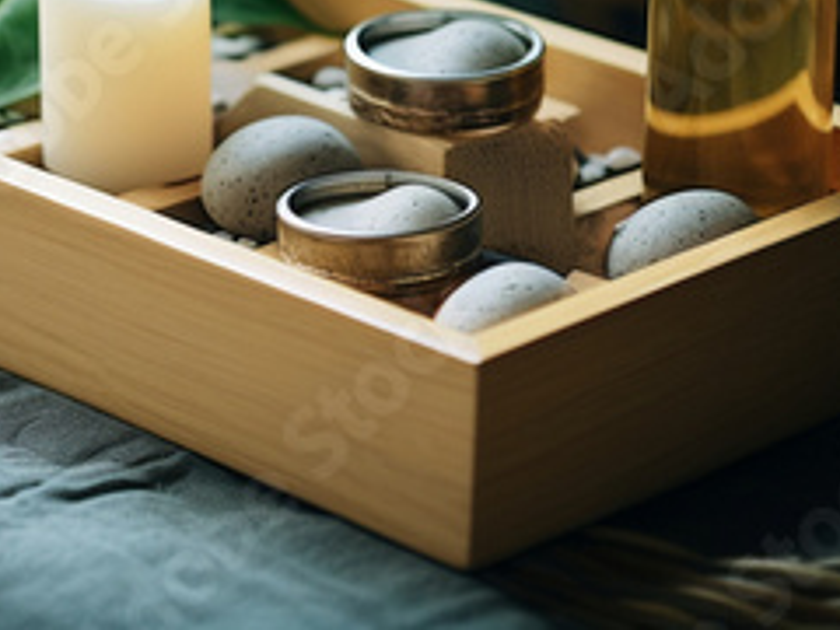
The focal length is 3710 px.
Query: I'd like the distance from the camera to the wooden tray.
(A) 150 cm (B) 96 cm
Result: (B) 96 cm
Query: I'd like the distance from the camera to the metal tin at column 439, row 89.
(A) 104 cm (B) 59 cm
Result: (A) 104 cm
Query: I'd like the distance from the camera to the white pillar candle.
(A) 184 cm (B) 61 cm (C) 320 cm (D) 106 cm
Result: (D) 106 cm
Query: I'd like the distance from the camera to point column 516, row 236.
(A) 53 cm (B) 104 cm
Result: (B) 104 cm
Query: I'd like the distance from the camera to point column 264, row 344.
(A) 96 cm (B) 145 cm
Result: (A) 96 cm
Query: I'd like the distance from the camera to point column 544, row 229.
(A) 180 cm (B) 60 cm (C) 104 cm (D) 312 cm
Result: (C) 104 cm
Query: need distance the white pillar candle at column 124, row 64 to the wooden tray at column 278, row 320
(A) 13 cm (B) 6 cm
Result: (A) 13 cm
